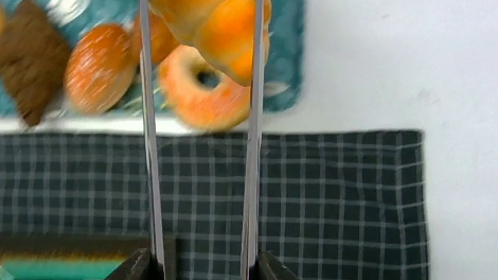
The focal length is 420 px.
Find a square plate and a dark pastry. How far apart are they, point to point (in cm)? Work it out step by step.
Square plate: pixel (19, 276), depth ≈ 39.1 cm
Dark pastry: pixel (31, 52), depth ≈ 35.5 cm
Difference in the image plane ≈ 19.9 cm
Depth difference = 39.1 - 35.5 = 3.6 cm
Distance = √(difference in the image plane² + depth difference²) = √(19.9² + 3.6²) = 20.2 cm
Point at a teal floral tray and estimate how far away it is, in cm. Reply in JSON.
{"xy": [77, 0], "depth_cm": 39.9}
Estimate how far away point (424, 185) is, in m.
0.344
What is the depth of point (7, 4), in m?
0.411
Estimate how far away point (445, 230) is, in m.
0.340
